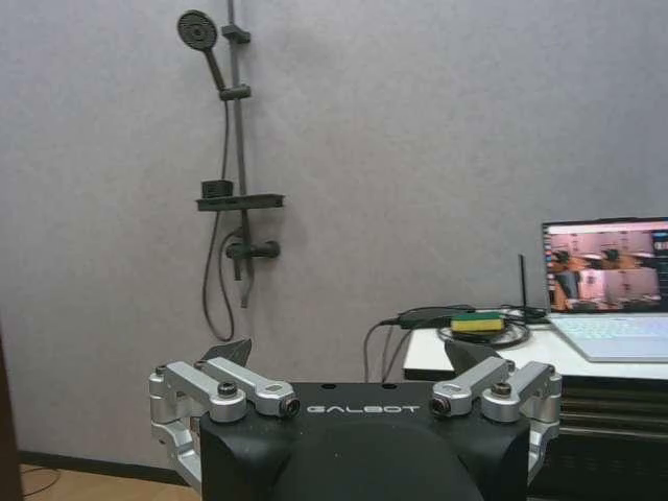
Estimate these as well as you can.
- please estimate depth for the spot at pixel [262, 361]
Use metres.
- 1.44 m
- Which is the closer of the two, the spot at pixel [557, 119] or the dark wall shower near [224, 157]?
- the spot at pixel [557, 119]
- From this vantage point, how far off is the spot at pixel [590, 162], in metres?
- 1.10 m
